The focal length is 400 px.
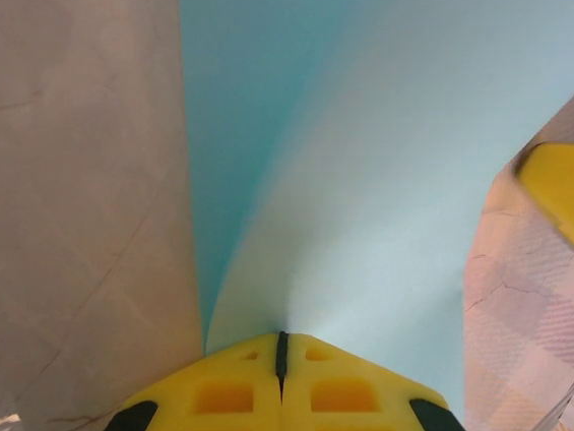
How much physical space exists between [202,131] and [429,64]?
5.3 cm

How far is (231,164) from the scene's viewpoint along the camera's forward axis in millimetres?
64

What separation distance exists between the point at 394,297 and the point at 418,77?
0.208 feet

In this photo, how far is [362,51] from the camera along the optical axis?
7.0 centimetres

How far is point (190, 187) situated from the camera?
2.41 inches

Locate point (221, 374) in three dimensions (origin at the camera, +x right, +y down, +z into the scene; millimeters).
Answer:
(-12, 29, 72)

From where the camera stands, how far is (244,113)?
0.061 meters

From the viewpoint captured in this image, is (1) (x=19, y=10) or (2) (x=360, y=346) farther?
(2) (x=360, y=346)

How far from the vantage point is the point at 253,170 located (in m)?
0.067

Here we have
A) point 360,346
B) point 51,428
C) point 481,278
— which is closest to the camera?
point 51,428

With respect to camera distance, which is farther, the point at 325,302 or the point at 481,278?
the point at 481,278

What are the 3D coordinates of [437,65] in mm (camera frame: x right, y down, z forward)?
(32, -32, 85)

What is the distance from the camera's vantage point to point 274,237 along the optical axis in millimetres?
77

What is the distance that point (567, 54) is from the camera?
0.393ft

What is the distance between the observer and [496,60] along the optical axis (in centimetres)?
9.8

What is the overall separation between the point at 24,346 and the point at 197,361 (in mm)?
32

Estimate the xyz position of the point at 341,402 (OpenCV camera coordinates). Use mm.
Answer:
(10, 34, 74)

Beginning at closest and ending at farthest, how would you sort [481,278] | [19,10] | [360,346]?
1. [19,10]
2. [360,346]
3. [481,278]

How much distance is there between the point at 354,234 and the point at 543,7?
76mm

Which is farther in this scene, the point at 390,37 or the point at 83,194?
the point at 390,37

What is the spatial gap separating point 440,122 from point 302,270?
4.8 cm

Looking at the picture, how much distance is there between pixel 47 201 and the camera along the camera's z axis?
49mm

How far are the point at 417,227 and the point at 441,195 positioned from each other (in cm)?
1.1
